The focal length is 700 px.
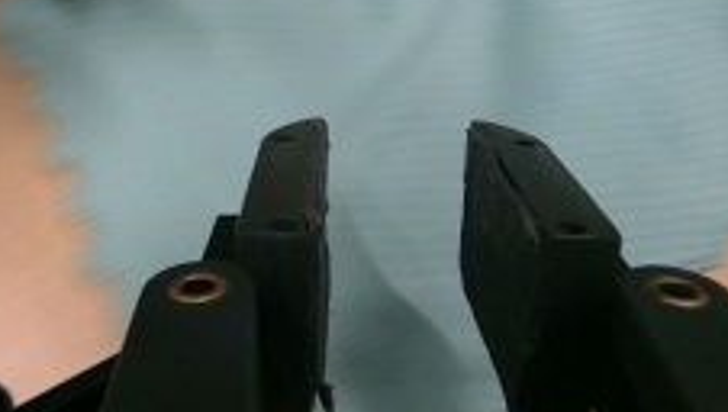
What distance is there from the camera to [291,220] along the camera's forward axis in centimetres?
7.5

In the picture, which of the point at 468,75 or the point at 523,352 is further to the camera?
the point at 468,75

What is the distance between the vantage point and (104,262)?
0.133m

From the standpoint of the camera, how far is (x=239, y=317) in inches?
2.56

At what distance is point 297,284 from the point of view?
0.240 feet

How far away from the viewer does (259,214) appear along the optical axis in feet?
0.250

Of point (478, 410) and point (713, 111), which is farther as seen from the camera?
point (713, 111)

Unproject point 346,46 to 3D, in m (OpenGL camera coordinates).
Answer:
(-0.004, 0.036, -0.158)

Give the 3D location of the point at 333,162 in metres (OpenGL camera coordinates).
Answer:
(-0.006, 0.009, -0.144)

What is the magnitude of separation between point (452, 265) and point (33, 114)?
95 millimetres

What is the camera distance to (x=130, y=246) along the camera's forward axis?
0.442 feet

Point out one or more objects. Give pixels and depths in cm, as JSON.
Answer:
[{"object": "cloth", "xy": [623, 14], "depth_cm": 16.2}]

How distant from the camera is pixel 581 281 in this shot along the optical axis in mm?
71

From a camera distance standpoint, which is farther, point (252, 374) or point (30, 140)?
point (30, 140)

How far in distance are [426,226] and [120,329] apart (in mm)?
60

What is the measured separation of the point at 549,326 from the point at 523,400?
0.40 inches

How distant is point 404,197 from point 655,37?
0.072m

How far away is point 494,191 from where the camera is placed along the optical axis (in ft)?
0.284
